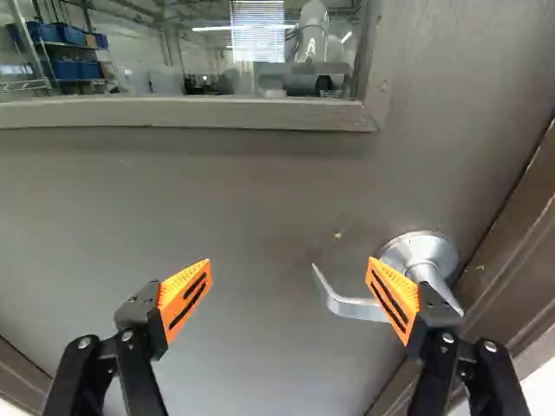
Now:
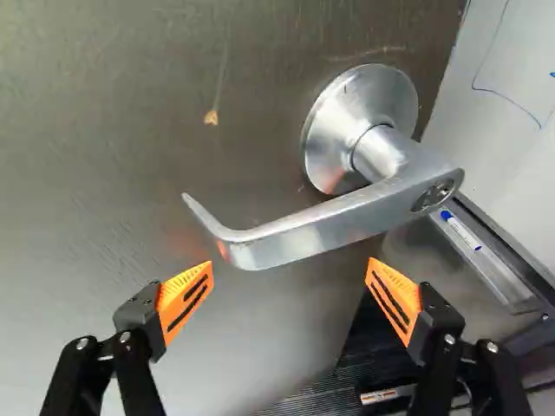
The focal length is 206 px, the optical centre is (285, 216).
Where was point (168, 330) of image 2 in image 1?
on the gripper
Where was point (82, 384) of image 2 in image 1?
on the gripper
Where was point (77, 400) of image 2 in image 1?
on the gripper
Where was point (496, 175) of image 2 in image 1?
hidden
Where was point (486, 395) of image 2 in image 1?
on the gripper
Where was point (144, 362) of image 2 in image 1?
on the gripper
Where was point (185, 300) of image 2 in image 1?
on the gripper
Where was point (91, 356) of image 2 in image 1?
on the gripper
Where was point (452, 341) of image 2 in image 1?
on the gripper
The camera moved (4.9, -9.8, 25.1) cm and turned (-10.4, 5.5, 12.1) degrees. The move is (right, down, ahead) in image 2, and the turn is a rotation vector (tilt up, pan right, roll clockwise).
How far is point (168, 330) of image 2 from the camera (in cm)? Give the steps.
Same point in image 1: it moves with the camera, so can't triangulate
Depth by eye ≈ 12.4 cm
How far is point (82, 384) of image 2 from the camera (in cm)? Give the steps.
Same point in image 1: it moves with the camera, so can't triangulate
Depth by eye ≈ 8.3 cm
